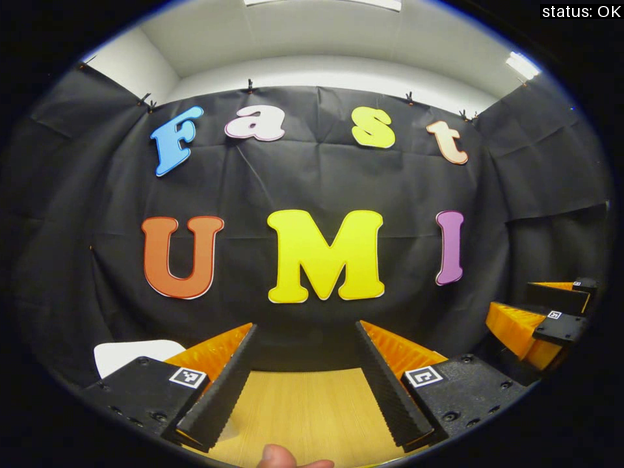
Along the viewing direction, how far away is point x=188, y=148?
65.4 centimetres
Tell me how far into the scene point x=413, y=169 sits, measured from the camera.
69.0 centimetres
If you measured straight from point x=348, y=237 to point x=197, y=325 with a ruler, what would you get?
57.3 centimetres
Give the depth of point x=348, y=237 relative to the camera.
61.8 centimetres
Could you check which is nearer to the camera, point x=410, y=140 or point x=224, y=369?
Point x=224, y=369
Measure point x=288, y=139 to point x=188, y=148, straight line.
40.3 centimetres
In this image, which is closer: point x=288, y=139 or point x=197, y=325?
Point x=197, y=325
